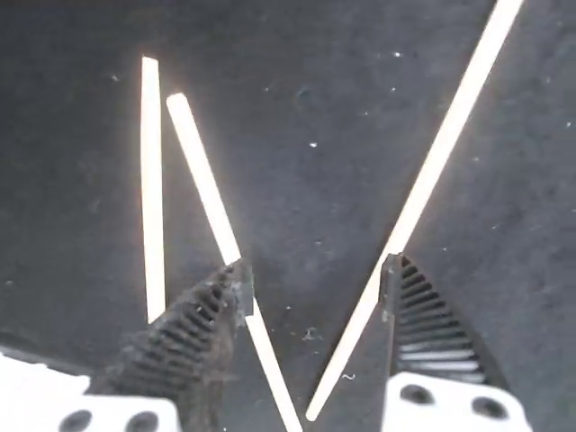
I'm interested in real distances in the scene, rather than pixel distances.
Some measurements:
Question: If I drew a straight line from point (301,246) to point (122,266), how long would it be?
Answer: About 6.4 cm, straight-line.

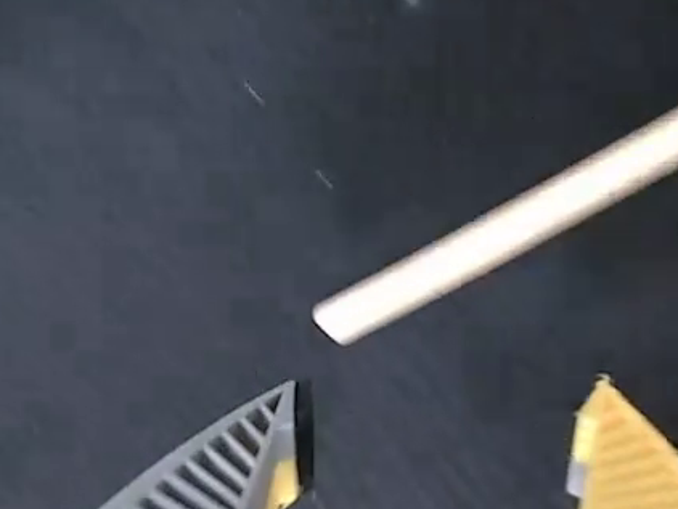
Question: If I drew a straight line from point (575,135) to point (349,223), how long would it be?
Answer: About 4.5 cm, straight-line.

